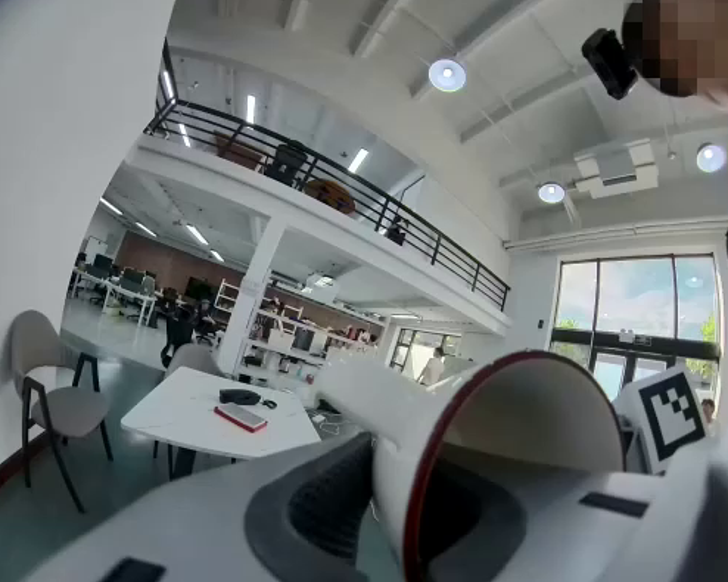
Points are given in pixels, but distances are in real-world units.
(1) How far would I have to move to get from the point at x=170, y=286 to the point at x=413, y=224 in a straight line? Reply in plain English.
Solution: approx 7.25 m
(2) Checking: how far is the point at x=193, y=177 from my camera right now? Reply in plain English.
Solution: Around 2.43 m.
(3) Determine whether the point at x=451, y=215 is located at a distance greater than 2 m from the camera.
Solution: Yes
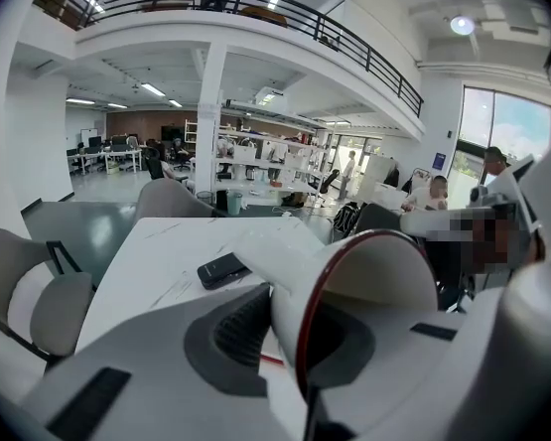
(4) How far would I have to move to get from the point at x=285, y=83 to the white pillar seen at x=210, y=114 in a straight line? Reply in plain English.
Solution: approx 2.25 m
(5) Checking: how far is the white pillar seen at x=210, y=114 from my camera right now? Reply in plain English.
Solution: Around 1.57 m.
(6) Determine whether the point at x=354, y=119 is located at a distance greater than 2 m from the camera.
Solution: Yes
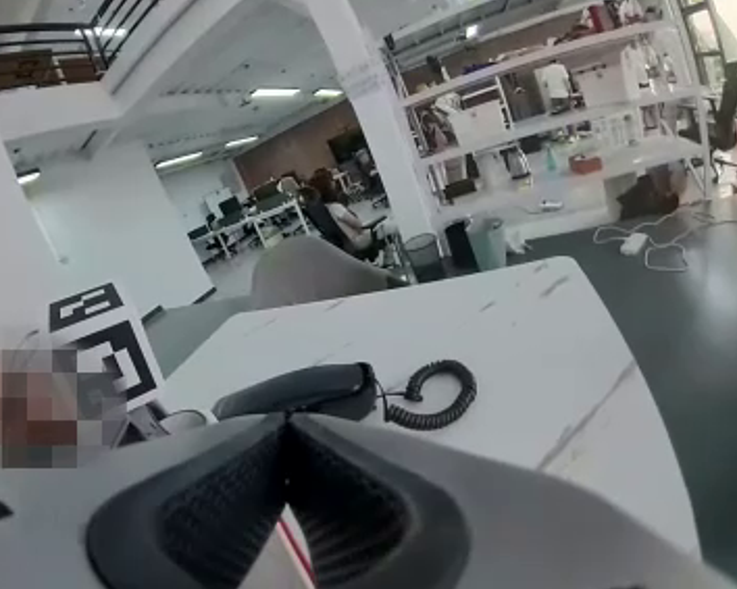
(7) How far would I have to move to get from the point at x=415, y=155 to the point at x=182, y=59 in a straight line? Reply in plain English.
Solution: approx 2.15 m
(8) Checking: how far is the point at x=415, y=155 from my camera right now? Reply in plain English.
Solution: Around 2.05 m.
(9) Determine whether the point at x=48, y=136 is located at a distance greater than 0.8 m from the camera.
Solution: Yes
